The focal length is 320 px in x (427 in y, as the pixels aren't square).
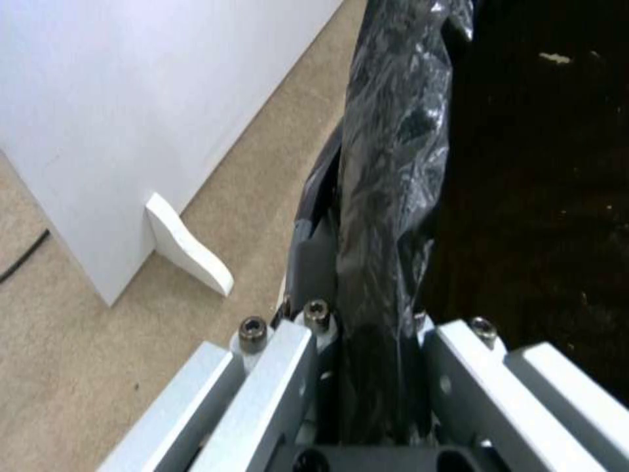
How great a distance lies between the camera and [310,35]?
33.36 inches

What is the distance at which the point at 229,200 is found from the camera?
0.626m

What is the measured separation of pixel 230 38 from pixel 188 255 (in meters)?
0.279

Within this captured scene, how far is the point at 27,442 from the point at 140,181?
11.64 inches

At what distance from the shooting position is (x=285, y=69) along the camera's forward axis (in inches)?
30.68

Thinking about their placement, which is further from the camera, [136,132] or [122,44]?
[136,132]

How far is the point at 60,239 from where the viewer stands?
0.369m

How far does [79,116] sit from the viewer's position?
0.337m

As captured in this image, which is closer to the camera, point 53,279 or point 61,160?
point 61,160

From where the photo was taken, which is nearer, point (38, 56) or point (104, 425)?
point (38, 56)

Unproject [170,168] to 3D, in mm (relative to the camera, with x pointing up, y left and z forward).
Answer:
(79, 226, 502)

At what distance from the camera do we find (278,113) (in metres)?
0.748

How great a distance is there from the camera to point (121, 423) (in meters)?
0.444

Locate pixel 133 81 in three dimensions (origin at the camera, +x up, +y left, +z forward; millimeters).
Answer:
(140, 218, 385)

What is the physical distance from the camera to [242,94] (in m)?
0.633

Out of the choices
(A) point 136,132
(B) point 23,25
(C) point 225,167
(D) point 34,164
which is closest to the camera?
(B) point 23,25

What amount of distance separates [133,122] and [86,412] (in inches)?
12.16

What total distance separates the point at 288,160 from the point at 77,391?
471 millimetres

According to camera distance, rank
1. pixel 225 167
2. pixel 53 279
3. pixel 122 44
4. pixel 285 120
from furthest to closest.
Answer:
1. pixel 285 120
2. pixel 225 167
3. pixel 53 279
4. pixel 122 44

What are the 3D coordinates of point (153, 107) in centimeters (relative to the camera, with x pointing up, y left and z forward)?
(12.9, 21.5, 42.7)

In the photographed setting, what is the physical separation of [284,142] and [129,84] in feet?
1.202

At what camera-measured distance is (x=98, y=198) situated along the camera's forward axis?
394 millimetres
